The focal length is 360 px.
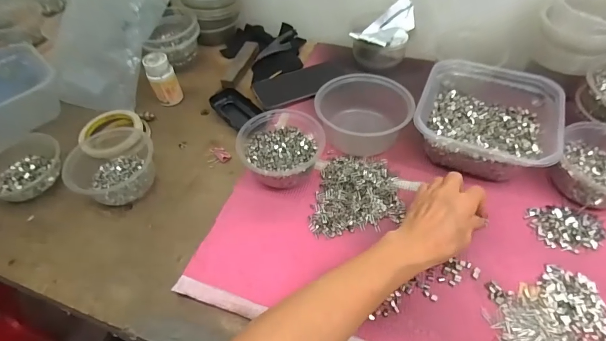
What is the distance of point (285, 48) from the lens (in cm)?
69.4

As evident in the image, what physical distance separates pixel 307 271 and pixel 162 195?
0.243m

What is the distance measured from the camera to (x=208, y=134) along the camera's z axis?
0.588 metres

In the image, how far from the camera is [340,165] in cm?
50.5

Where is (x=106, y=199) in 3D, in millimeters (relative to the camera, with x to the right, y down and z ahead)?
(-269, 40, 488)

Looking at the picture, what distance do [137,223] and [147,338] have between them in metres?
0.155

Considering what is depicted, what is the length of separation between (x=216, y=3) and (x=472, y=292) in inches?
25.55

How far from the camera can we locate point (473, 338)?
365mm

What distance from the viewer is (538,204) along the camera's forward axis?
1.498 ft

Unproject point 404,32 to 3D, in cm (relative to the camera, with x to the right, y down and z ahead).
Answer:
(16.8, -22.7, 58.8)

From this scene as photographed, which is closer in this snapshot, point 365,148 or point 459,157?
point 459,157

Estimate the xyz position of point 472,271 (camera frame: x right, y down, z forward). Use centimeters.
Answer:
(19.3, 11.5, 40.7)

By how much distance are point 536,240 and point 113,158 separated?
0.581 metres

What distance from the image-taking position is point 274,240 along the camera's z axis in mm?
445

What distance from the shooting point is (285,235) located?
0.449 m

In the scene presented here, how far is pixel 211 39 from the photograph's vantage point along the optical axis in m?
0.711

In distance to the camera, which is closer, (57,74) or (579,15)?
(579,15)

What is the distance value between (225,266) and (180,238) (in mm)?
86

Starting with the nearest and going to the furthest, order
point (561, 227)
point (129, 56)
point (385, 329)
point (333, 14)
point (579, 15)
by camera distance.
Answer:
point (385, 329) → point (561, 227) → point (579, 15) → point (129, 56) → point (333, 14)

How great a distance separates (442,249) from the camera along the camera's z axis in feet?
1.208

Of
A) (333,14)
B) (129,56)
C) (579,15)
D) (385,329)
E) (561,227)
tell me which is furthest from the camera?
(333,14)

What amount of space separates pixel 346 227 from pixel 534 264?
21.8 centimetres

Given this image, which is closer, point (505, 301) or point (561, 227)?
point (505, 301)
